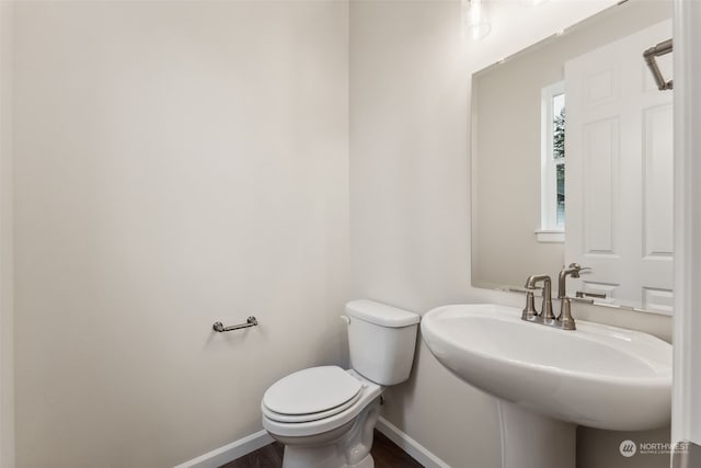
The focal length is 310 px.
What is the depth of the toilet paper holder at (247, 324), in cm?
152.5
